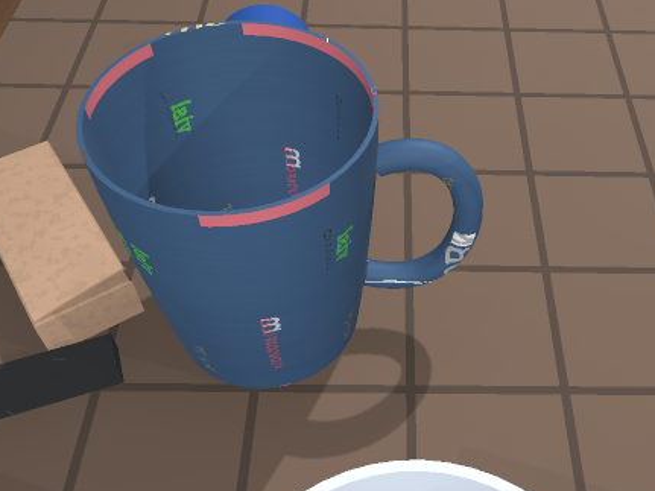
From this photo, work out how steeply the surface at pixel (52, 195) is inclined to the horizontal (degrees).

0

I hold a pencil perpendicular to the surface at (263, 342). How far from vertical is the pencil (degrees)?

84

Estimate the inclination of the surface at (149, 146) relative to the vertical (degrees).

4

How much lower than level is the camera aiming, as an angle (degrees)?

50

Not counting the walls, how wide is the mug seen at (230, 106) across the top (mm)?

82

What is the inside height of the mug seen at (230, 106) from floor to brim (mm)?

98

